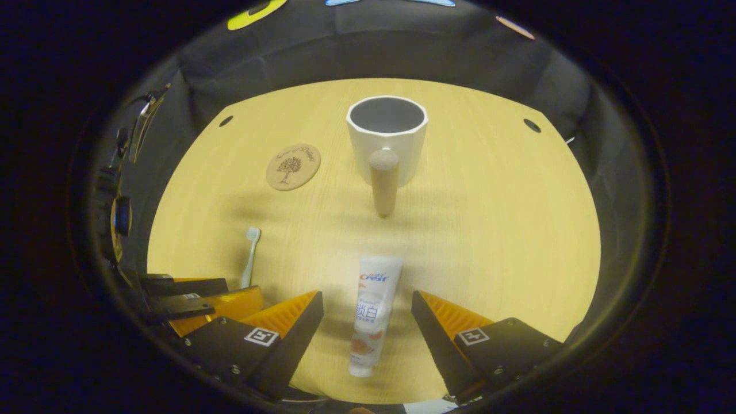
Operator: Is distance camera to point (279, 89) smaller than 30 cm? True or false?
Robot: False.
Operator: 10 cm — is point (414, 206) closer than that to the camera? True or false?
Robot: False.
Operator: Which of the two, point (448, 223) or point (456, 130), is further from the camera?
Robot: Point (456, 130).
